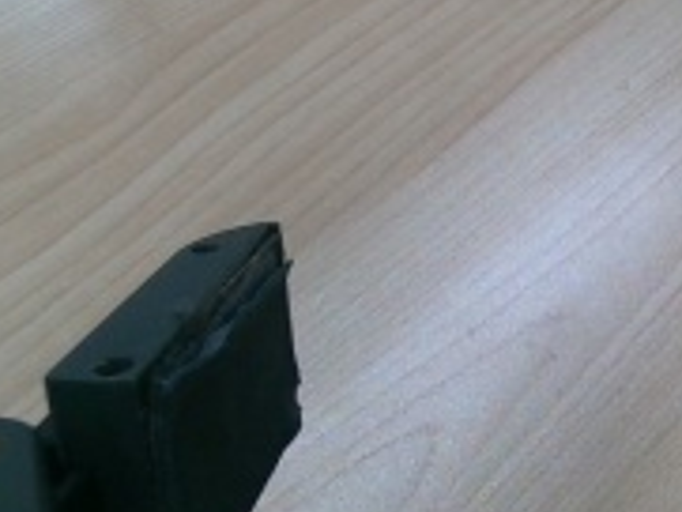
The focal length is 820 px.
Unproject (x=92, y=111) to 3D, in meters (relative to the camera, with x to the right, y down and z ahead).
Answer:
(-0.064, -0.038, 0.238)

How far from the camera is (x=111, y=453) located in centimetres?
7.9

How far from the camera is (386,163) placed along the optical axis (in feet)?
0.711

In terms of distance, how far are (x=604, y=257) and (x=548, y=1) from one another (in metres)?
0.087

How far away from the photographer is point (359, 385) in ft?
0.615

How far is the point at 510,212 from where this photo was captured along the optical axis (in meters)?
0.204

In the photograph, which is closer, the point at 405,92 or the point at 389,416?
the point at 389,416

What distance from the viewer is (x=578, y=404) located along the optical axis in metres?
0.177

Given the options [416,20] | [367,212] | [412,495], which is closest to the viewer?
[412,495]

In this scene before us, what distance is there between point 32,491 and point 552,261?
146mm

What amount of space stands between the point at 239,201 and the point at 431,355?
65 mm

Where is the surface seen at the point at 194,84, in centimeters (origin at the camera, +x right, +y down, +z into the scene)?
(-3.8, -4.6, 23.8)

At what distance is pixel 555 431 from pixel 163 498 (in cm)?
11.5

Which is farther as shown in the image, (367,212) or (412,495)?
(367,212)

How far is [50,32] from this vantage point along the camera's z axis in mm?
254

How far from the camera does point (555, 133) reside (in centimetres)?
21.4

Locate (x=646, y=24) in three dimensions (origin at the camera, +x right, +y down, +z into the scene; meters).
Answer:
(0.088, -0.068, 0.228)

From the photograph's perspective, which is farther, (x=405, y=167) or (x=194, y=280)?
(x=405, y=167)

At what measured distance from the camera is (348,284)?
201mm

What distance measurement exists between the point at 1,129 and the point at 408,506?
14.8 centimetres

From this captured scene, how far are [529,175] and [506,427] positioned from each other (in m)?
0.068

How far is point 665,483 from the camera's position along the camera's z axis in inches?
6.50

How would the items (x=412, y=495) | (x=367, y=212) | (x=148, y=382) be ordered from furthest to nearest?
(x=367, y=212) → (x=412, y=495) → (x=148, y=382)
